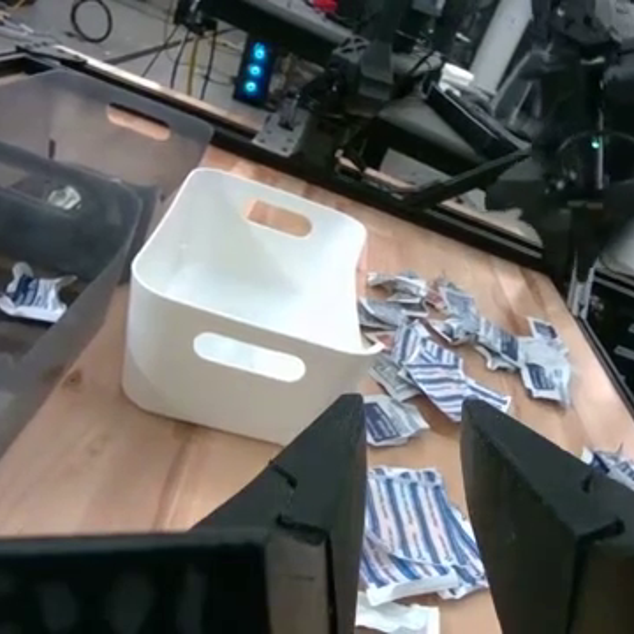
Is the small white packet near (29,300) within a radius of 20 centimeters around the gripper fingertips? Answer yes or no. No
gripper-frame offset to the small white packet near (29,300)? 21.1 centimeters to the left / 4.6 centimeters down / 22.2 centimeters forward
